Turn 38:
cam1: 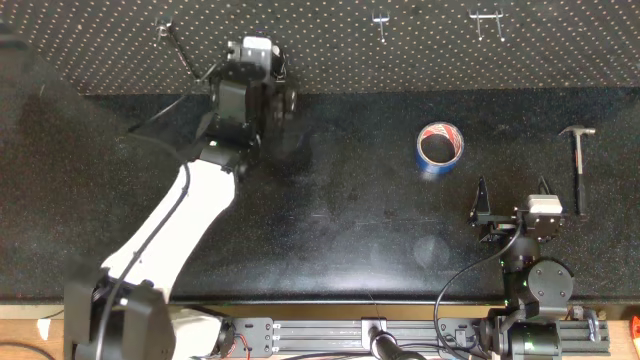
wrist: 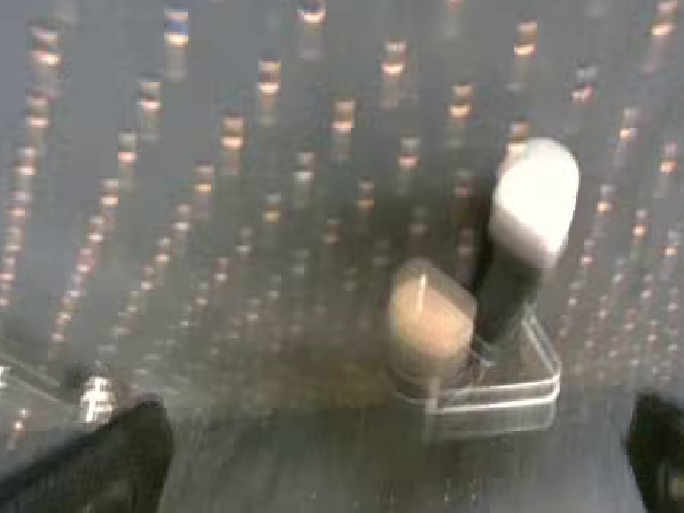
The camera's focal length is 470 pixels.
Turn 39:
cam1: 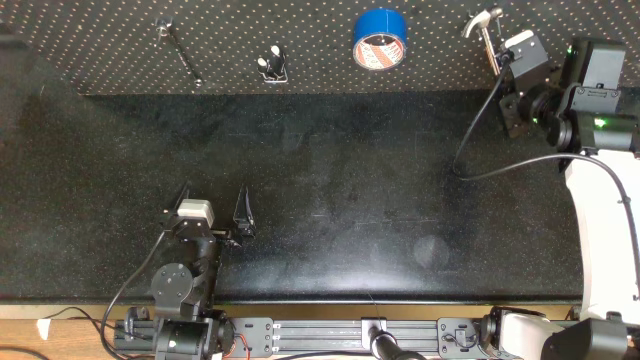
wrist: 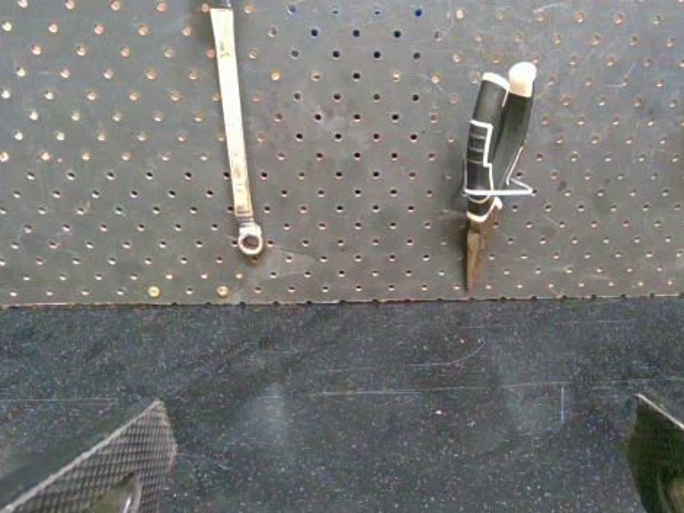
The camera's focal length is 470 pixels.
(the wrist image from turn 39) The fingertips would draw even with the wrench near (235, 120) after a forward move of 238 millimetres.
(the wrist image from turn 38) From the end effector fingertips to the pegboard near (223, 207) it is 69 millimetres.
